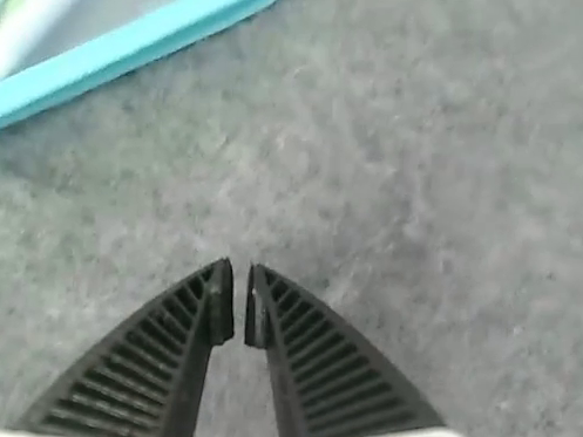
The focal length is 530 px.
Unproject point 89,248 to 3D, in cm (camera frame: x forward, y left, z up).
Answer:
(19.2, 7.4, -1.1)

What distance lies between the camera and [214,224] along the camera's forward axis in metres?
0.210

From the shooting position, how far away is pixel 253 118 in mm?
223

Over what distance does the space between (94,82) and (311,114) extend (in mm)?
91

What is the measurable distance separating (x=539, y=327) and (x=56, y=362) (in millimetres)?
208

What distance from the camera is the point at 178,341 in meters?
0.108

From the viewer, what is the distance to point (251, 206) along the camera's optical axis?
8.51 inches

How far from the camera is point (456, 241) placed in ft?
0.806

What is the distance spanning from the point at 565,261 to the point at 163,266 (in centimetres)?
19.3

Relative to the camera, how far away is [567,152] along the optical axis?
276mm

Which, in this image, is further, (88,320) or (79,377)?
(88,320)

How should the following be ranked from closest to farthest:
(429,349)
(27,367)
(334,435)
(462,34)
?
(334,435) → (27,367) → (429,349) → (462,34)

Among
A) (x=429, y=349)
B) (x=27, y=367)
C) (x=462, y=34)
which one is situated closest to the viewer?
(x=27, y=367)

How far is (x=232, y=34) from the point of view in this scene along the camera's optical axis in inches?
8.88

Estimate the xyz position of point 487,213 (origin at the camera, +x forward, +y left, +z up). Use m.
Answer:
(0.254, -0.093, 0.002)

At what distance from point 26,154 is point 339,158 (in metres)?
0.125

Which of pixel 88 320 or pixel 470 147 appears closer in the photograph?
pixel 88 320

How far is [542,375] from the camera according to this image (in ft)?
0.815

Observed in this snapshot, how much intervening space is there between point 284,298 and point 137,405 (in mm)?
41

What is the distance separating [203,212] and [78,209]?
0.046 m

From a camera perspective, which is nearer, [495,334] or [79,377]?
[79,377]

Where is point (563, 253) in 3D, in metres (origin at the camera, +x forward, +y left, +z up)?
(0.264, -0.134, -0.017)

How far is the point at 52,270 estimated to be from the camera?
0.187 metres
